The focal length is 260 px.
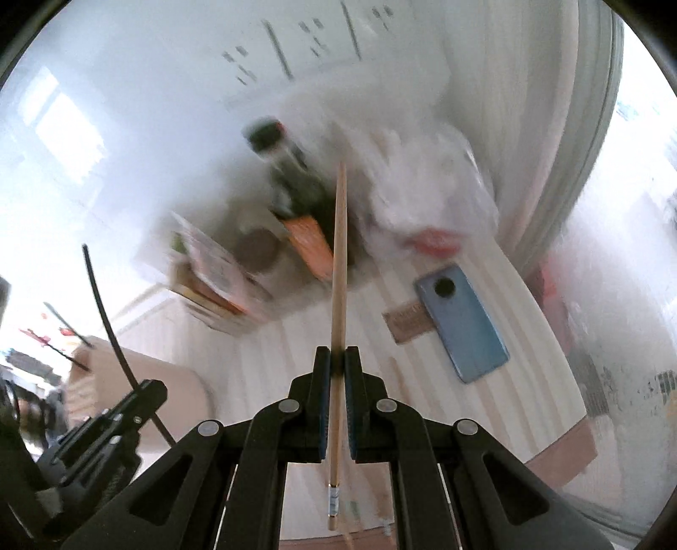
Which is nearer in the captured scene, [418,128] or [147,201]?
[418,128]

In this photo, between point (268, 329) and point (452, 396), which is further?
point (268, 329)

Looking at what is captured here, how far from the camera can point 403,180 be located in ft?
0.828

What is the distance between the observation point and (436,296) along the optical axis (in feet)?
1.094

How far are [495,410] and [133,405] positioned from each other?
364 millimetres

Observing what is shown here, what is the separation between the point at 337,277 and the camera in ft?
0.443

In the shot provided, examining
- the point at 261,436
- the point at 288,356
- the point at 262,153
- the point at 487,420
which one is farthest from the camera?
the point at 288,356

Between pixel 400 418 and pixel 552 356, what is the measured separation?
333 mm

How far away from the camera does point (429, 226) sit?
0.274 m

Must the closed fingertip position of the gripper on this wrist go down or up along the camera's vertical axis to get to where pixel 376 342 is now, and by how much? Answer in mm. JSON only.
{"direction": "down", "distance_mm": 35}

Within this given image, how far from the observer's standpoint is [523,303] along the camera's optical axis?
299 millimetres

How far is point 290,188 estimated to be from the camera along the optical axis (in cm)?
25.1

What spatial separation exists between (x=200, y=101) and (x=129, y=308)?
0.454m

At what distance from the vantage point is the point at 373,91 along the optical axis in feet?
0.863

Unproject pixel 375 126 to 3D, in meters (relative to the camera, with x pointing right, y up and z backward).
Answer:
(0.047, 0.195, -0.269)

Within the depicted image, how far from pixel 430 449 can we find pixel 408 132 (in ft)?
0.988

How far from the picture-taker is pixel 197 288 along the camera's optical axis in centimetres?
30.5

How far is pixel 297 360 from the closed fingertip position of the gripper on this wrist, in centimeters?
23.6

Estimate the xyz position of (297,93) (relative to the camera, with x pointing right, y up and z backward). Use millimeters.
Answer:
(-47, 235, -248)

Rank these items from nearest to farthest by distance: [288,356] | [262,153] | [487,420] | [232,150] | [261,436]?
[261,436]
[262,153]
[487,420]
[232,150]
[288,356]

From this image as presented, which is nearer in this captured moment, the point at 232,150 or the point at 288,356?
the point at 232,150

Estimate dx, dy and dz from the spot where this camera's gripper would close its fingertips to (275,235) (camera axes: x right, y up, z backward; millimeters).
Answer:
(-74, 100, -171)

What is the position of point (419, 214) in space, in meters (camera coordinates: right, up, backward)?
(0.089, 0.080, -0.262)

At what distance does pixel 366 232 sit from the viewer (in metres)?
0.311

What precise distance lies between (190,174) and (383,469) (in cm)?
45.3

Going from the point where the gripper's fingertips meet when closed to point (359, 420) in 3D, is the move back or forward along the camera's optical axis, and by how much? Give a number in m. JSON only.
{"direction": "back", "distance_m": 0.056}

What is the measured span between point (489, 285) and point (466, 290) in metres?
0.041
